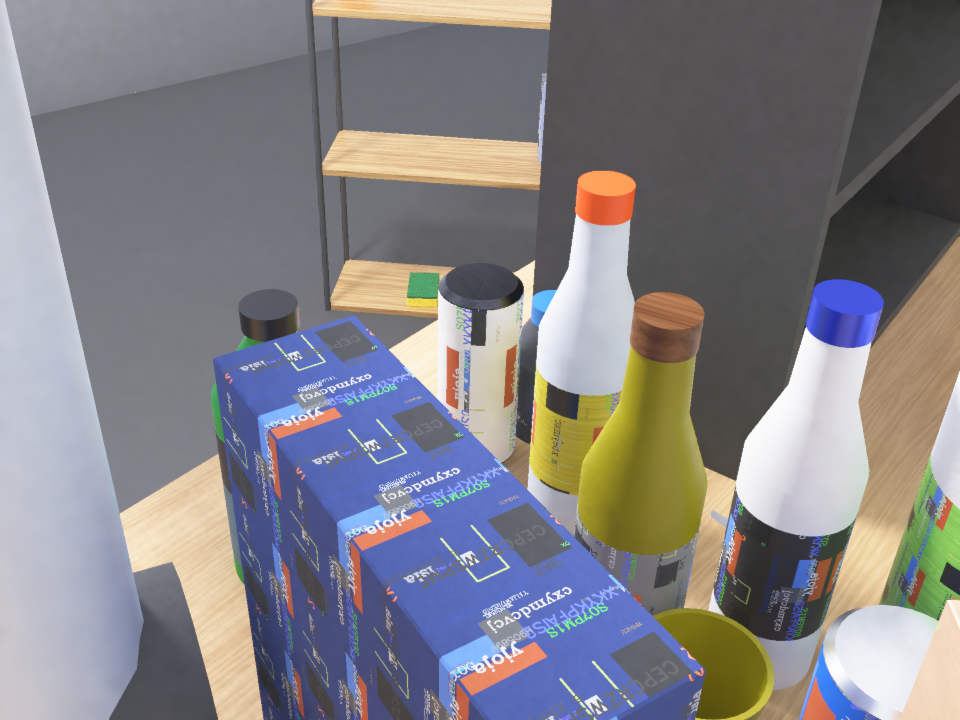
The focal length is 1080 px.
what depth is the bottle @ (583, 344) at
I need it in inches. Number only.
23.1
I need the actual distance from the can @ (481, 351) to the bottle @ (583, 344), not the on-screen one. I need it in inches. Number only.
3.7
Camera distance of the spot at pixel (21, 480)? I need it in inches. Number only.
12.1
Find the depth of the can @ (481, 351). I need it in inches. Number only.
26.1
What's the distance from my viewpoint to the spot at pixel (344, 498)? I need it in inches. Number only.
12.5
